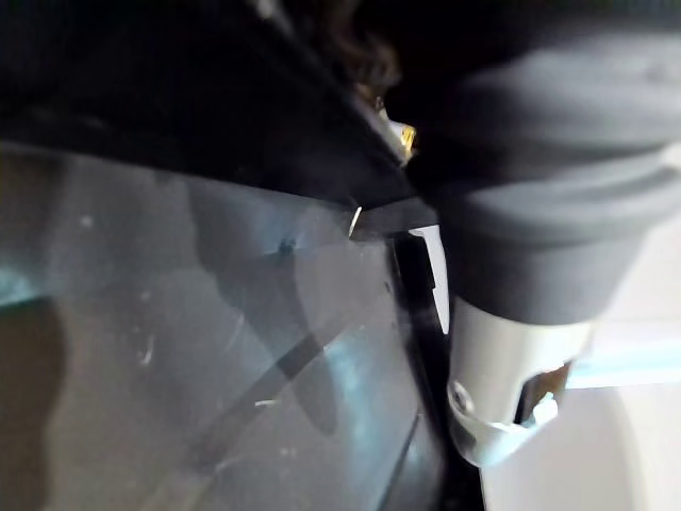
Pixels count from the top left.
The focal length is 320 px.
[request] I'd like to know the distance between the point at (504,446) and the point at (75,172). (Unit: cm) A rough figure will do.
[reply] 14 centimetres
[request] Tell me if the point at (113,454) is beyond 13 centimetres from the camera. Reply YES or NO.
[reply] NO
[request] please estimate depth for the point at (325,428)
(Unit: cm) A rough figure will do.
[reply] 12 centimetres
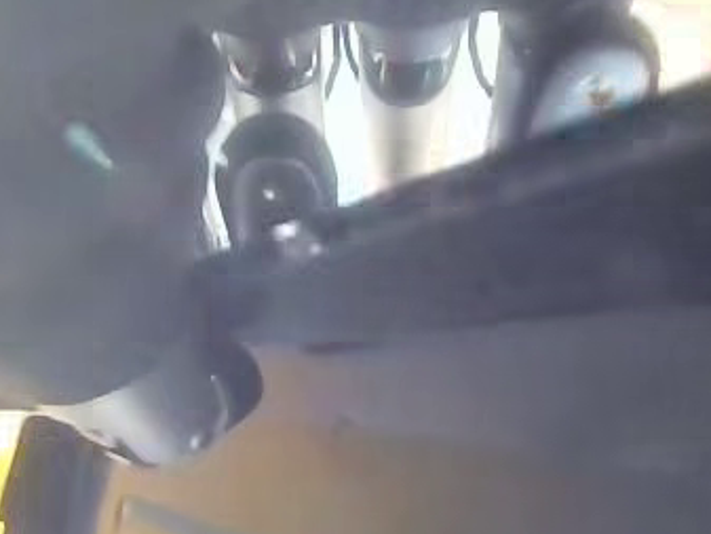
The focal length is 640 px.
[request] I'd like to know the distance between the point at (241,233) and the point at (530,456). (Unit: cm) A rough figure will do.
[reply] 5 centimetres
[request] Tell me if the point at (629,399) is beyond 3 centimetres from the camera. Reply YES or NO.
[reply] YES
[request] please estimate depth for the point at (319,345)
(Unit: cm) A rough figure will do.
[reply] 9 centimetres
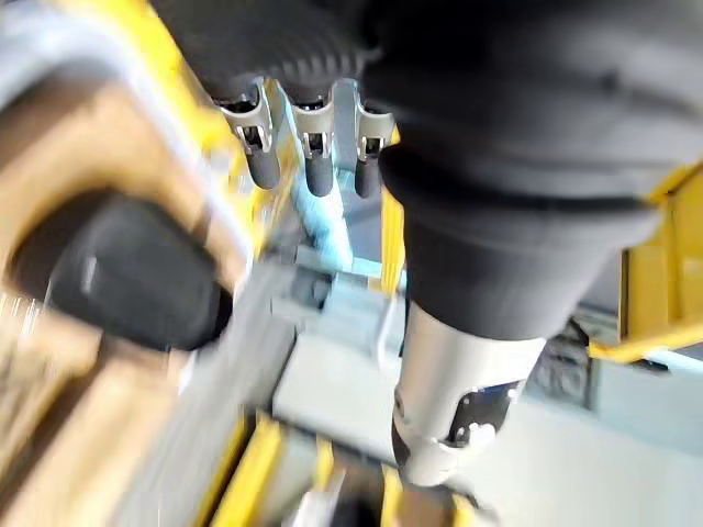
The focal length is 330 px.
[request] I'd like to know the distance between the point at (548,216) and the point at (422,283). (Unit: cm) A rough figure will do.
[reply] 4 centimetres
[request] Tell me if the point at (422,283) is beyond 14 centimetres from the camera. Reply YES or NO.
[reply] NO
[request] please estimate depth for the point at (356,57)
(Unit: cm) A rough figure will do.
[reply] 7 centimetres
